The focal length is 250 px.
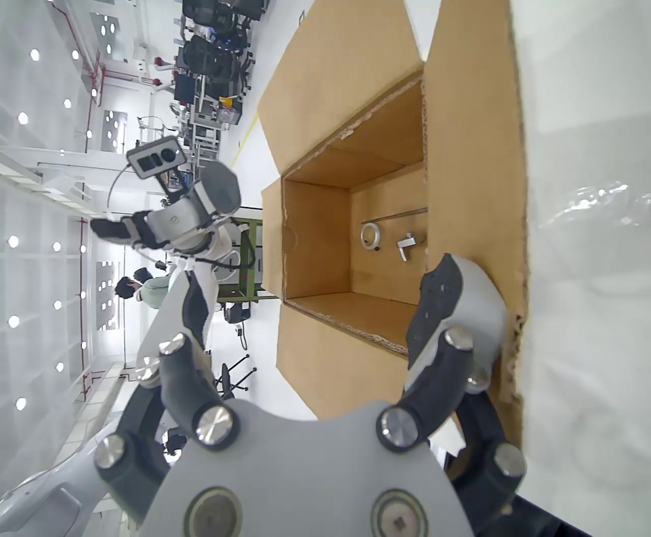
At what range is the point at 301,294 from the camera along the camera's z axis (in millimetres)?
475

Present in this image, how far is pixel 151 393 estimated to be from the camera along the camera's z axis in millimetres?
72

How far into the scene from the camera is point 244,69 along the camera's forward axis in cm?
357.8

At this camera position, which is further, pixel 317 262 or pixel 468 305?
pixel 317 262

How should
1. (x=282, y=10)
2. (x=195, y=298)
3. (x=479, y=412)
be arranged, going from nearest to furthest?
(x=479, y=412) < (x=195, y=298) < (x=282, y=10)

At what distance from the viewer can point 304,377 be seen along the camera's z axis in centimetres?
34.7

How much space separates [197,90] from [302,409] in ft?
15.438

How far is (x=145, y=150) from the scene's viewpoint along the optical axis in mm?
290

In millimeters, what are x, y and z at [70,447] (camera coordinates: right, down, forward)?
(-4579, 3577, 3940)

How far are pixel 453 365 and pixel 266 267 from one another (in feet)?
1.595

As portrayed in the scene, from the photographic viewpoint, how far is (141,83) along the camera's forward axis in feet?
16.637

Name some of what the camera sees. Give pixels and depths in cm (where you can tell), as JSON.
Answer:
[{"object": "ring", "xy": [371, 235]}, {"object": "bracket", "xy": [407, 245], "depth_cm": 35.9}]

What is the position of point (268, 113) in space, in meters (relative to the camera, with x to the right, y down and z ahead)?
(-0.076, -0.227, 0.376)

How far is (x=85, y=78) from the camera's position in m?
4.679

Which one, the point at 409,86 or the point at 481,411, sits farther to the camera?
the point at 409,86

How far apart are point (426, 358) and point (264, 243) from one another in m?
0.495

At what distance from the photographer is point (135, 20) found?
162.33 inches

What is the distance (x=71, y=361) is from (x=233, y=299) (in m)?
5.902
